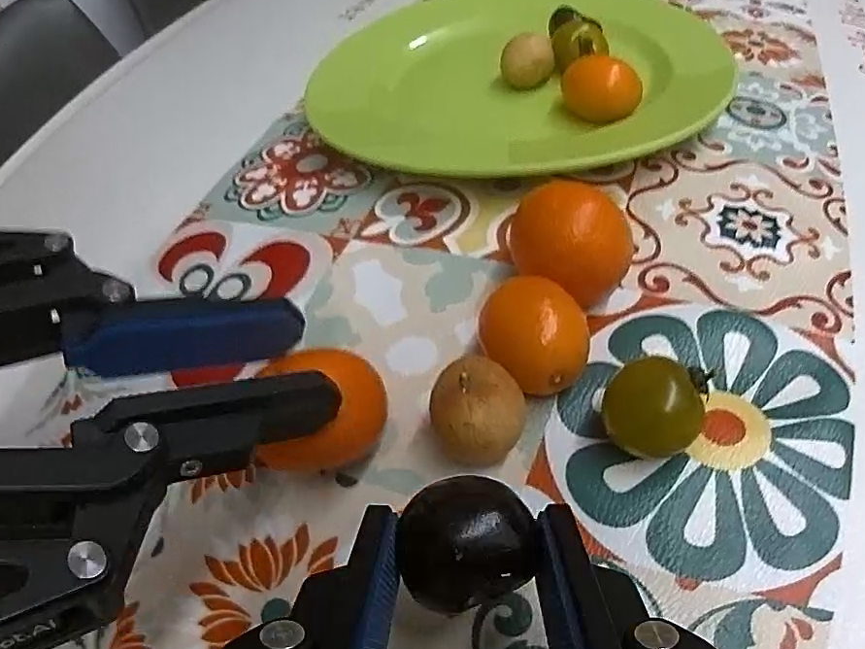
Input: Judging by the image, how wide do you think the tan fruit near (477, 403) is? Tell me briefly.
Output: Edge to edge, the tan fruit near (477, 403) spans 0.027 metres.
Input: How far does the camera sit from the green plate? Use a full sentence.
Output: Along the camera's viewing axis, the green plate is 0.292 metres out.
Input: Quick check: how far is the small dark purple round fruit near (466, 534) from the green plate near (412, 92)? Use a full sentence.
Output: The distance separating the small dark purple round fruit near (466, 534) and the green plate near (412, 92) is roughly 0.253 metres.
